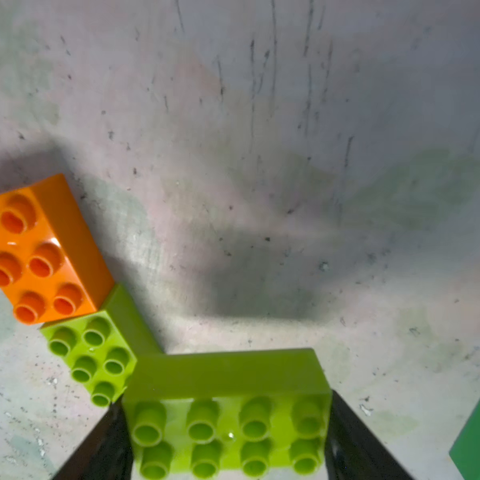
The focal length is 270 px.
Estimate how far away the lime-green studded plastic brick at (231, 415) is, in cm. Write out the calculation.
True size: about 5.8 cm
Edge pixels: (127, 420), (329, 411)
Size in the image = sqrt((329 - 127)^2 + (420 - 411)^2) = 202 px
Distance = focal length * true size / size in the image = 270 * 5.8 / 202 = 7.8 cm
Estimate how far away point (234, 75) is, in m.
0.088
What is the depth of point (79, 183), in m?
0.104
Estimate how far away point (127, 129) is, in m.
0.096
